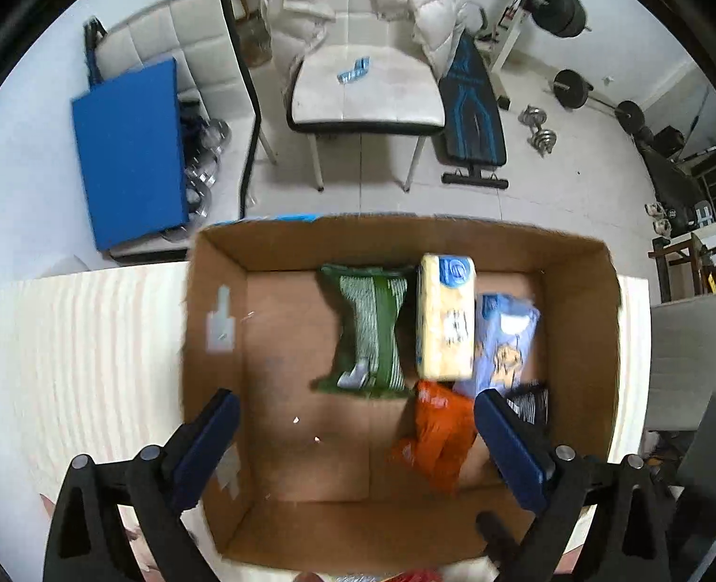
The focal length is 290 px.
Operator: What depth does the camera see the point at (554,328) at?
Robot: 24.2 centimetres
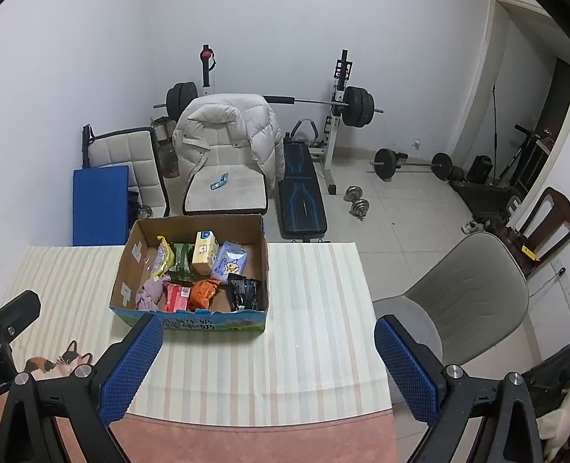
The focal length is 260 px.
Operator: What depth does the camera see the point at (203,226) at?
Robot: 59.1 centimetres
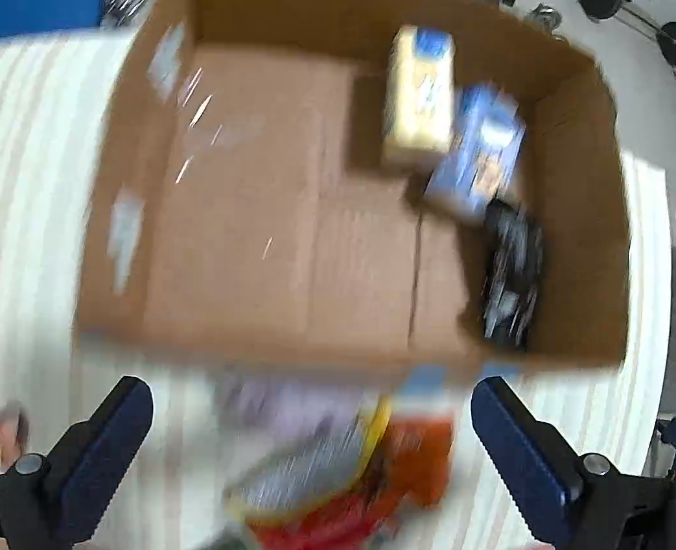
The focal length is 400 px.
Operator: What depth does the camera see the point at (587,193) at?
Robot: 25.5 centimetres
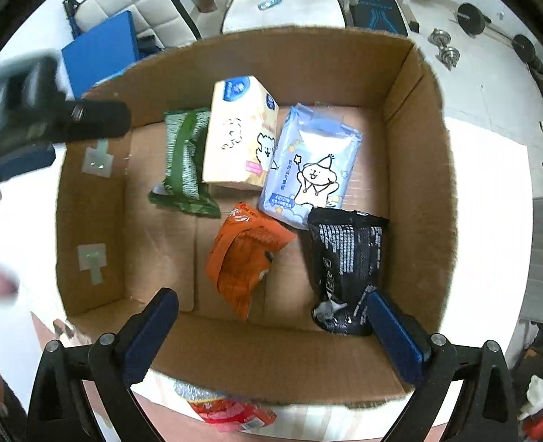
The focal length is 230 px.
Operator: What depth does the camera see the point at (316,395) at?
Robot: 10.9 centimetres
